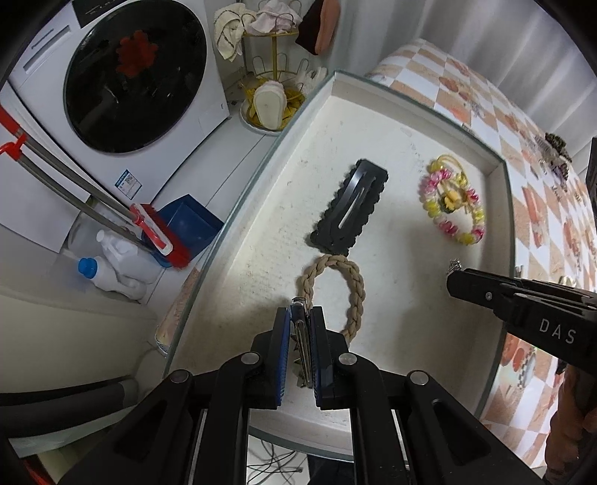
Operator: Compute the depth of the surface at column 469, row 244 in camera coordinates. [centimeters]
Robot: About 17 cm from the camera.
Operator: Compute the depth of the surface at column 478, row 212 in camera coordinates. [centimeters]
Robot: About 17 cm from the camera.
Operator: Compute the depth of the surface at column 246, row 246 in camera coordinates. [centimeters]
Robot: About 16 cm from the camera.
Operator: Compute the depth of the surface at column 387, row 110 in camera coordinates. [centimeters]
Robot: About 20 cm from the camera.
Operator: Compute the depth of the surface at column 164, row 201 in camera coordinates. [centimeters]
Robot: About 78 cm from the camera.
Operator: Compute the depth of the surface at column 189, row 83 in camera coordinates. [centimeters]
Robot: About 55 cm from the camera.
